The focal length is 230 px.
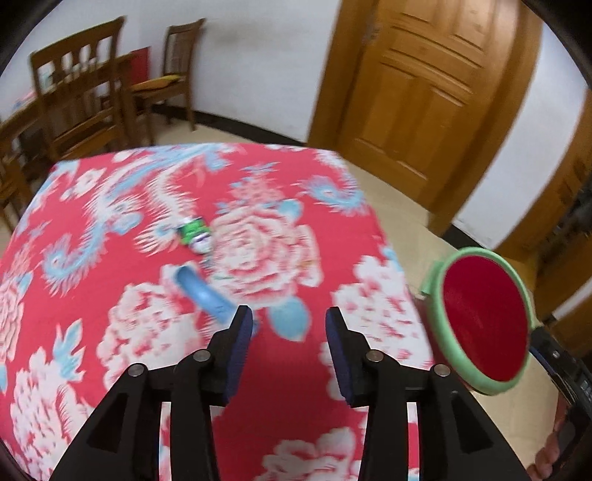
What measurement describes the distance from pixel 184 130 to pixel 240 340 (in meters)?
1.894

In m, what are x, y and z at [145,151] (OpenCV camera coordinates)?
(-0.242, -0.169, 0.296)

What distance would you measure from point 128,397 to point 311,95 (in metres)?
1.368

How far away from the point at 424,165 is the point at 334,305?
1.384m

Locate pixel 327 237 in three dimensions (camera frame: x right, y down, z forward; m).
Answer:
(0.039, -0.016, 0.239)

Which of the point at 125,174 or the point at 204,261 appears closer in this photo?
the point at 204,261

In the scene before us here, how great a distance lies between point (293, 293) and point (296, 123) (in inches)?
51.61

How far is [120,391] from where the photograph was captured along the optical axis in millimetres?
50

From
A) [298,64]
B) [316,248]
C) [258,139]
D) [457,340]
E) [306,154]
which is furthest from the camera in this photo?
[258,139]

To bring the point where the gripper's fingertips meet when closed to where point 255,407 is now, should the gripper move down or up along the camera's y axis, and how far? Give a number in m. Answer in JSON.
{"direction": "down", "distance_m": 0.073}

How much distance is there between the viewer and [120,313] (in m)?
0.149

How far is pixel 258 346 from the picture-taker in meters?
0.160

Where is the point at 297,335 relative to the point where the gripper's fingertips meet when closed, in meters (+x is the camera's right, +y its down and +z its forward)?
(0.005, 0.030, 0.040)

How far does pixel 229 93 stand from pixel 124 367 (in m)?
1.663

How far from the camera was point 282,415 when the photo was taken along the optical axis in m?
0.131

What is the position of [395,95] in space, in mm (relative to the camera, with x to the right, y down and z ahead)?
(609, -919, 993)

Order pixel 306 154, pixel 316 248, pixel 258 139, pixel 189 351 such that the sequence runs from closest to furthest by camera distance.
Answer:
1. pixel 189 351
2. pixel 316 248
3. pixel 306 154
4. pixel 258 139

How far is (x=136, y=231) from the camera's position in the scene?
20.2 centimetres

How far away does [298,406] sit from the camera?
13.6 cm

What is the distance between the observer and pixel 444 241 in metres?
1.162

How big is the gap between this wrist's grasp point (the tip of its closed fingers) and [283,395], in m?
0.067

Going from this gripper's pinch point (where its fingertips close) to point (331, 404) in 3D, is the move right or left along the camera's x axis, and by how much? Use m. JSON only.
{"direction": "right", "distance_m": 0.030}

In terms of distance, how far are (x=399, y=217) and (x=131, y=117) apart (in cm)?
162.5

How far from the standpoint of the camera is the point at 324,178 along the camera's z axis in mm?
311

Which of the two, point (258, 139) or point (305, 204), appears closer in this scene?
point (305, 204)

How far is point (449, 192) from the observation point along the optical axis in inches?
41.65

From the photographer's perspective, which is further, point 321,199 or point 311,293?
point 321,199
